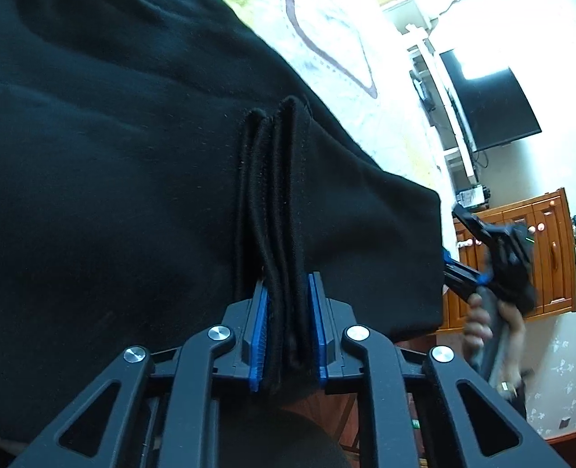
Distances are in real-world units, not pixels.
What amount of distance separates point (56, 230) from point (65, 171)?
0.070 ft

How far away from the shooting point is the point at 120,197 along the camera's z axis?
0.284ft

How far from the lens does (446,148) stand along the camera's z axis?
146.6cm

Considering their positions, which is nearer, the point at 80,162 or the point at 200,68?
the point at 80,162

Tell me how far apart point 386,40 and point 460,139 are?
102.3cm

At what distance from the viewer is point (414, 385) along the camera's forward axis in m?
0.066

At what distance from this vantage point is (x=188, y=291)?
0.338 feet

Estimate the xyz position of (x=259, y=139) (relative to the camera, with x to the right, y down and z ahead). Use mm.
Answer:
(-14, -46, 131)

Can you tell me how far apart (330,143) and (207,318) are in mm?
123

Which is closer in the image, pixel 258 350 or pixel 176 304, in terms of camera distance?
pixel 258 350

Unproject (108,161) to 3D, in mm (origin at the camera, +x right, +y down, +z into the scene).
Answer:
(-67, -25, 85)

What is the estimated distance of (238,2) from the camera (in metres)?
0.165

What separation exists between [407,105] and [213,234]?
59.1 cm

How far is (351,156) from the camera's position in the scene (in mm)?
182

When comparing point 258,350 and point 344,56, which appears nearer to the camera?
point 258,350

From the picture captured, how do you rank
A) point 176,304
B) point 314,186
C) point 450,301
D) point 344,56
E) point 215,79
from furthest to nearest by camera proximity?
point 450,301, point 344,56, point 314,186, point 215,79, point 176,304

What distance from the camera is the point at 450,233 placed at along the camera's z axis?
58.9 centimetres

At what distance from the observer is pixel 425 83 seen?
1605 mm

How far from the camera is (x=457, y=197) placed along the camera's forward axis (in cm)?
148.7

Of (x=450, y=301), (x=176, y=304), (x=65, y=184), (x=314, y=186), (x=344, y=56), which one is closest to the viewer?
(x=65, y=184)

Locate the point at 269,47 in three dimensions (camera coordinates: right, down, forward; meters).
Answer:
(-0.012, -0.121, 0.152)

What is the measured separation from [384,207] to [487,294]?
193 millimetres

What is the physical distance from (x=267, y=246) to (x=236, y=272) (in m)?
0.018
